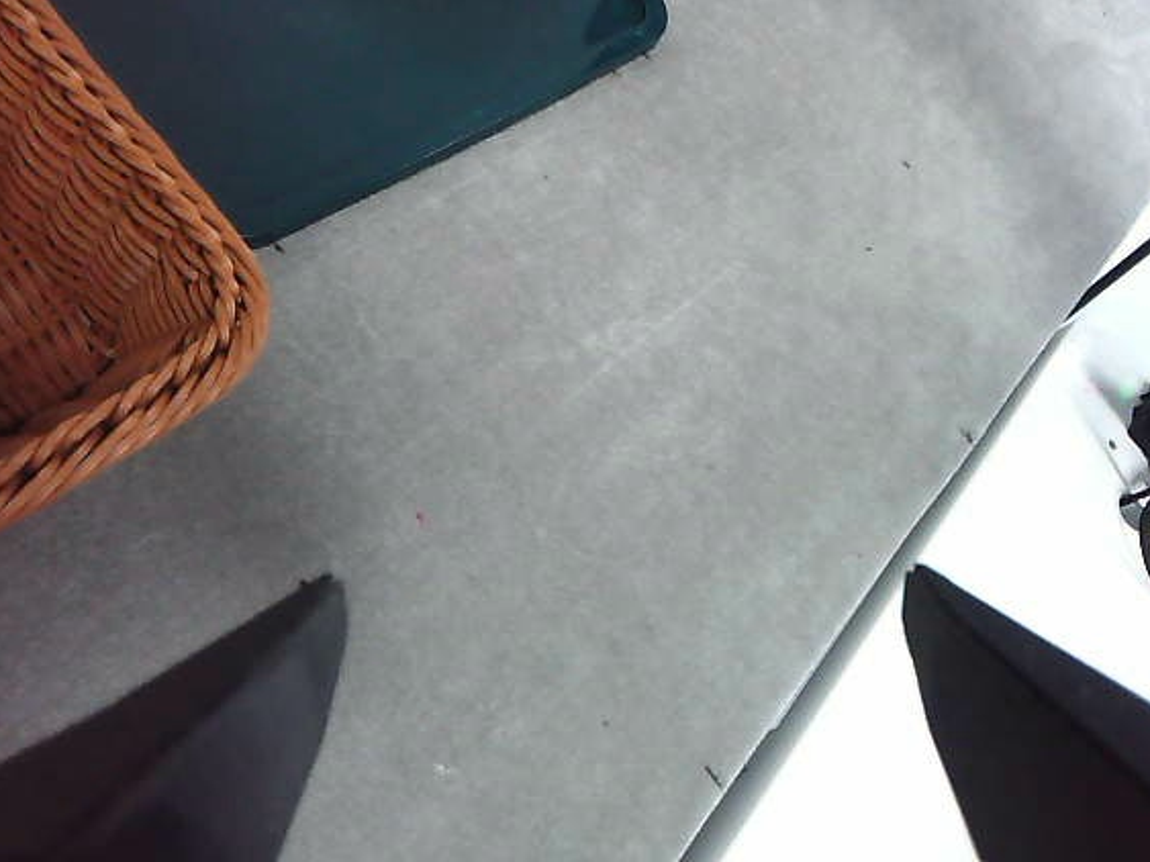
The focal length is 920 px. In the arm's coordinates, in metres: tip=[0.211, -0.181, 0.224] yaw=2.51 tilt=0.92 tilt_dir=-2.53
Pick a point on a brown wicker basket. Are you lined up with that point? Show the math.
Brown wicker basket: pixel (111, 295)
Spot straight below the gripper: (376, 761)
Gap right in the picture ~ -0.100 m
Gap up in the picture ~ 0.124 m
Picture right, in the arm's axes = (cos(yaw), sin(yaw)) = (cos(2.51), sin(2.51)) = (-0.807, 0.590)
Picture up, in the arm's axes = (-sin(yaw), cos(yaw)) = (-0.590, -0.807)
Move = gap right * picture right + gap up * picture up = -0.100 * (-0.807, 0.590) + 0.124 * (-0.590, -0.807) = (0.008, -0.159) m
New position = tip + move = (0.211, -0.181) + (0.008, -0.159) = (0.219, -0.340) m
Distance to move = sqrt(0.008**2 + (-0.159)**2) = 0.159 m
Lined up (within 0.02 m)? 0.159 >= 0.02, so no
